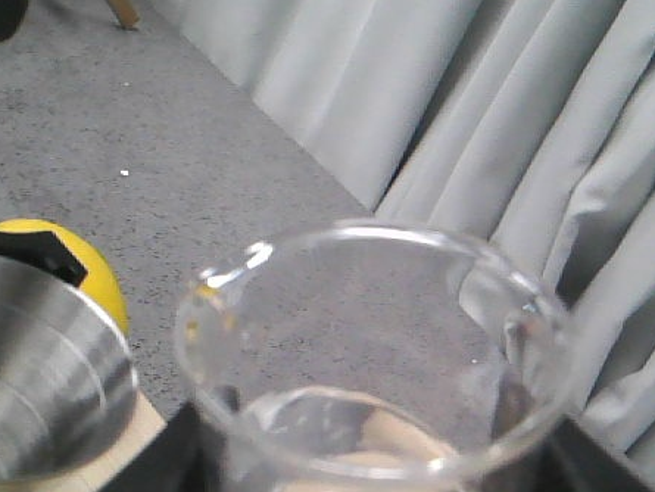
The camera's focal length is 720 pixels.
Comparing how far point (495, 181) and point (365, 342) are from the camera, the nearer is point (365, 342).
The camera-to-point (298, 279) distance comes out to 13cm.
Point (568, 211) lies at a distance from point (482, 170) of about 9cm.
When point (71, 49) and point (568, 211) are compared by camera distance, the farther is point (71, 49).
